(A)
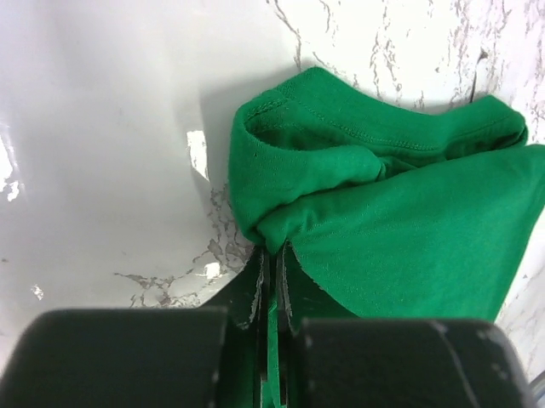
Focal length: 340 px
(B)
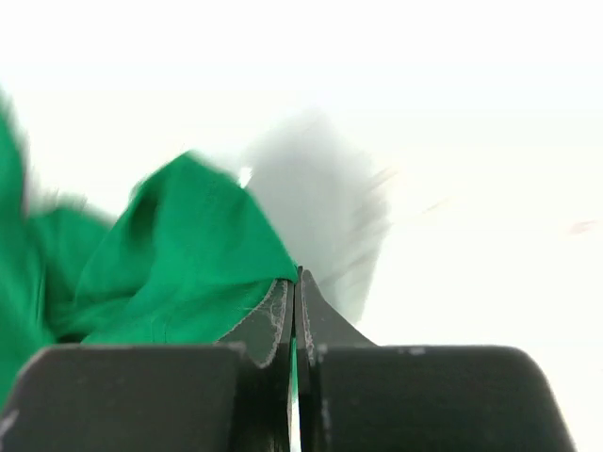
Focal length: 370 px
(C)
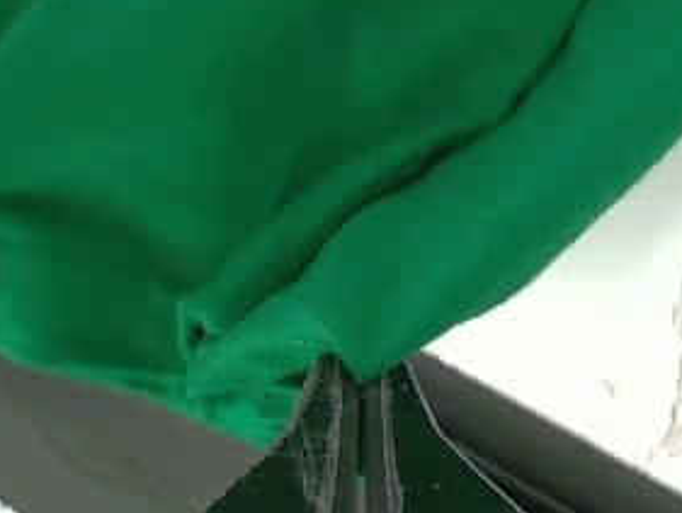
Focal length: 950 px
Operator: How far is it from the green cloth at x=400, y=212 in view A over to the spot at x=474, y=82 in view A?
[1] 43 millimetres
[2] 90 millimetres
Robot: 2
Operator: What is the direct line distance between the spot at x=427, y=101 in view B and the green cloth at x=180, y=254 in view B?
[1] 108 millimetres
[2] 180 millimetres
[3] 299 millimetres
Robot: 2
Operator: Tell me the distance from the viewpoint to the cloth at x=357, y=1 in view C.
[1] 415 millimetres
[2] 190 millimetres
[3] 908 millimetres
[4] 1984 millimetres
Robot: 2
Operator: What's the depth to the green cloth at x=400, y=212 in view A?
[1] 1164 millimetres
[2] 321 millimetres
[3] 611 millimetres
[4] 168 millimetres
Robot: 4
